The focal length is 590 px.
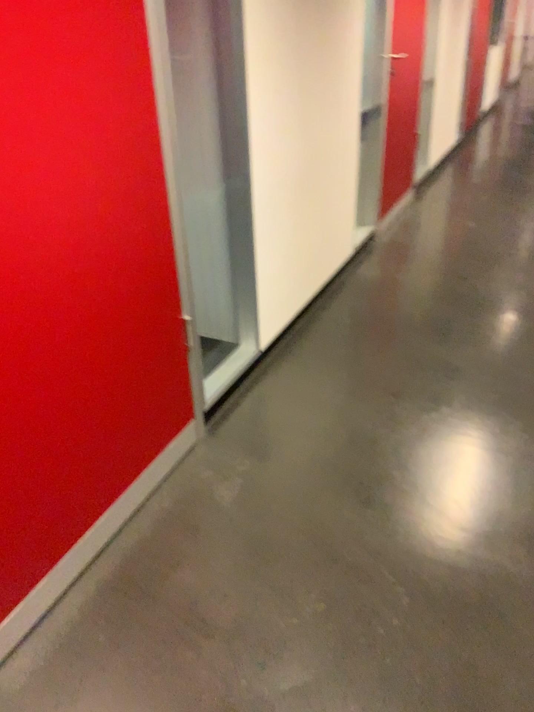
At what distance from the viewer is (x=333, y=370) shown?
2.52 meters

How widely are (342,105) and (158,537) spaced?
215cm

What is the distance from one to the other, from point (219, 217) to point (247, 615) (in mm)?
1462

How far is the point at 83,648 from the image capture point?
1.44 m

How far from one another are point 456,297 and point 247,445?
1.57 meters

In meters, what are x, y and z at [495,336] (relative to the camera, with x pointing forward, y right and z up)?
(2.71, 1.05, 0.05)

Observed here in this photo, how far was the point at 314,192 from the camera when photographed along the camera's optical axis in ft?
8.89

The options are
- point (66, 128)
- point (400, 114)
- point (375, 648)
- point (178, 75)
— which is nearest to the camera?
point (66, 128)

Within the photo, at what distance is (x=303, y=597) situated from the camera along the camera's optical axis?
154 cm

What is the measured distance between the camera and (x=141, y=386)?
1.74 m

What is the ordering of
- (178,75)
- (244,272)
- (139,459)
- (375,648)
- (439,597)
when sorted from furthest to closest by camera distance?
(244,272), (178,75), (139,459), (439,597), (375,648)

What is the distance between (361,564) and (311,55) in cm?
195

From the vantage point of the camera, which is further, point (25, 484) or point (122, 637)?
point (122, 637)

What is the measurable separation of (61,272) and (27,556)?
2.25 feet

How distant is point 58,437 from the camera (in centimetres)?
144

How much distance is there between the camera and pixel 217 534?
175 cm

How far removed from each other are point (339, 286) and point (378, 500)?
166cm

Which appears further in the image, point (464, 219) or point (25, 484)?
point (464, 219)

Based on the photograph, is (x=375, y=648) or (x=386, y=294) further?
(x=386, y=294)

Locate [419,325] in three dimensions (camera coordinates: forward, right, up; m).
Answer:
(2.83, 0.74, 0.11)

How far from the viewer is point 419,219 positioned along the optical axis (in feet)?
14.2

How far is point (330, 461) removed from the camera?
2004 millimetres

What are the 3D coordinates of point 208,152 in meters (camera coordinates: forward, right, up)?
(2.24, -0.22, 0.74)
